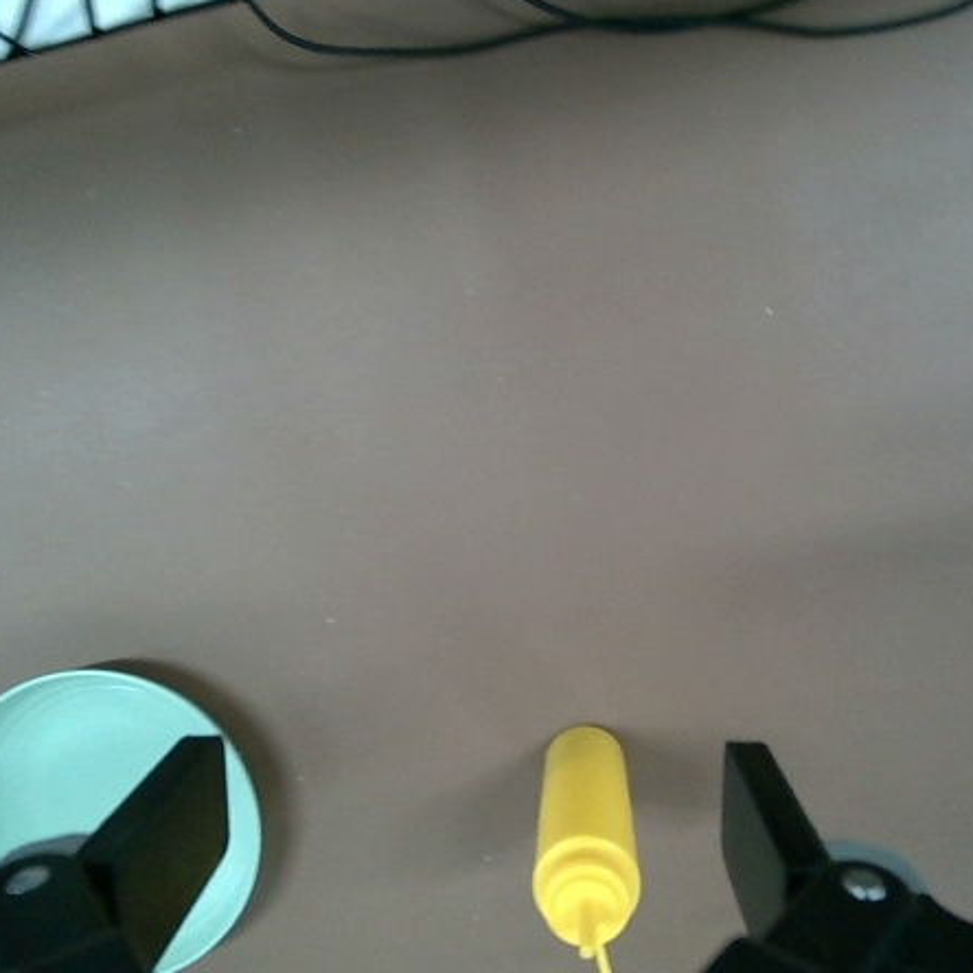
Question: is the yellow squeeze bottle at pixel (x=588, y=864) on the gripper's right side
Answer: yes

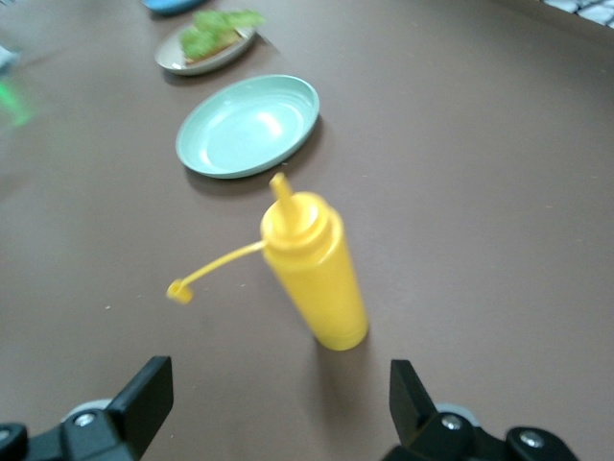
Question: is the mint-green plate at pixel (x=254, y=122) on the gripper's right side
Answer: no

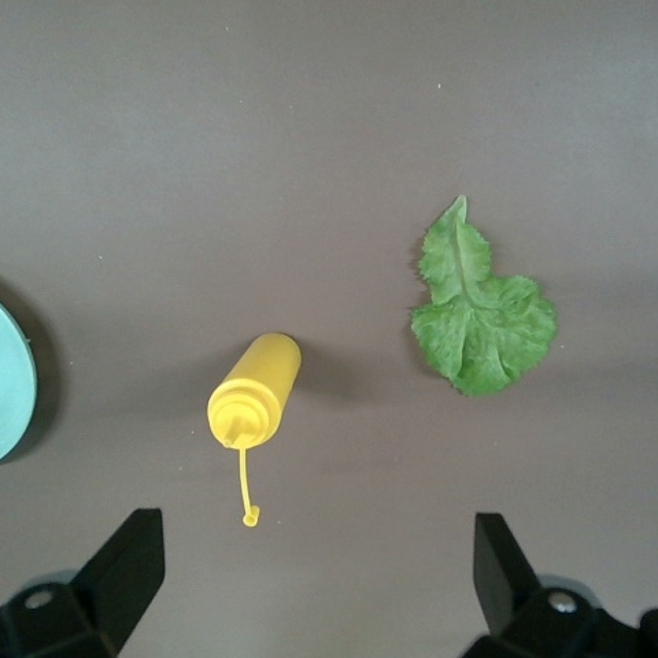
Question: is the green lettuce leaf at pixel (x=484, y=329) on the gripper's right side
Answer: yes

